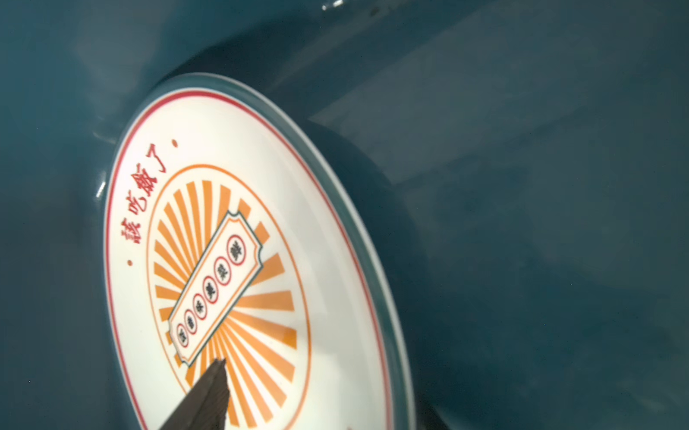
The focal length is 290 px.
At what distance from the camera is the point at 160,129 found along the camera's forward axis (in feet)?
0.38

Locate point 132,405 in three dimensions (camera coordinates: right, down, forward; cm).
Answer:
(-12.1, 10.2, 15.1)

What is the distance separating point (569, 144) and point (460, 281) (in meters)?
0.04

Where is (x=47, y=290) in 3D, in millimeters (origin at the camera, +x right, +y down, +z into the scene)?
(-163, 39, 140)

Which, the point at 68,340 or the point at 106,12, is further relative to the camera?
the point at 68,340

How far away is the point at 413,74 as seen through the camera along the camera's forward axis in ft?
0.27

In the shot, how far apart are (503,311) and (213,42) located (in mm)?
126

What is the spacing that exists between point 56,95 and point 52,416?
0.15m

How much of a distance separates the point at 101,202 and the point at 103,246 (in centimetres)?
2.6

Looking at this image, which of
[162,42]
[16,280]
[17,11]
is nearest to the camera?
[17,11]

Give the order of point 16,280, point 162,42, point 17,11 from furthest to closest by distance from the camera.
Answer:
point 16,280 → point 162,42 → point 17,11

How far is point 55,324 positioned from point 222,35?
16.9 centimetres

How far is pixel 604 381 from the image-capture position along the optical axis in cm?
7.8

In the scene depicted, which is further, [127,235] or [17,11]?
[127,235]

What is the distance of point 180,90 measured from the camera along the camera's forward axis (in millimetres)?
101

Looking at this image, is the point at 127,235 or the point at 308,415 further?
the point at 127,235

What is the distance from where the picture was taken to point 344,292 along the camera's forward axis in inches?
3.09

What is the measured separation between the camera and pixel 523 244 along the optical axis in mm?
80

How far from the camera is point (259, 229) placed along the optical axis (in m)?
0.10

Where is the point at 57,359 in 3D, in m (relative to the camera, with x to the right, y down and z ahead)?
(-0.156, 0.074, 0.139)

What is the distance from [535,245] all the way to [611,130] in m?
0.03

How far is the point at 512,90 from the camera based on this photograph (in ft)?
0.24

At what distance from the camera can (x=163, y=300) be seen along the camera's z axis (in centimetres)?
13.7
